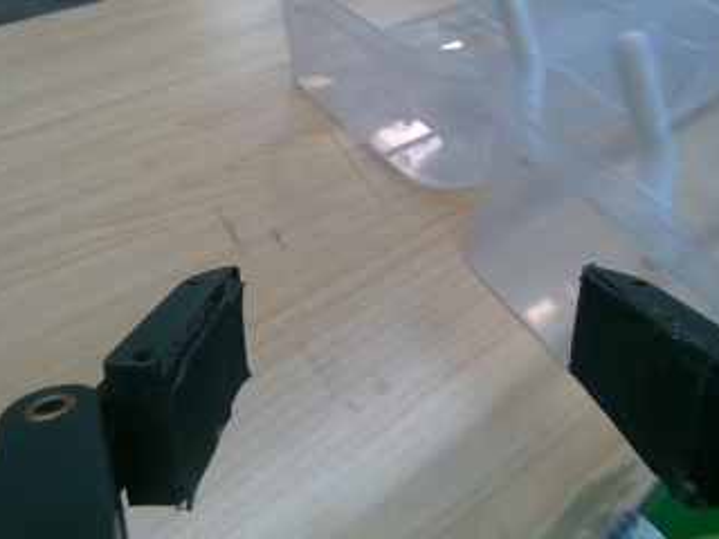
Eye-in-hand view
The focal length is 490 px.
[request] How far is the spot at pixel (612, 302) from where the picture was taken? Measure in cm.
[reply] The spot at pixel (612, 302) appears at a camera distance of 8.7 cm.
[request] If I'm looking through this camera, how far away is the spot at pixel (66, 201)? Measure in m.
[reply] From the viewpoint of this photo, the spot at pixel (66, 201) is 0.264 m away.
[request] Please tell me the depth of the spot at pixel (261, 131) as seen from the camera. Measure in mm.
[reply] The distance between the lens and the spot at pixel (261, 131) is 307 mm.
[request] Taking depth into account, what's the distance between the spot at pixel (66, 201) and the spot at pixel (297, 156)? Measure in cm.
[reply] Taking depth into account, the spot at pixel (66, 201) and the spot at pixel (297, 156) are 13.1 cm apart.
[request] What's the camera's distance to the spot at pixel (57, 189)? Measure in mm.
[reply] The distance from the camera to the spot at pixel (57, 189) is 269 mm.
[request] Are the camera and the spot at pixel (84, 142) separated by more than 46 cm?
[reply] No
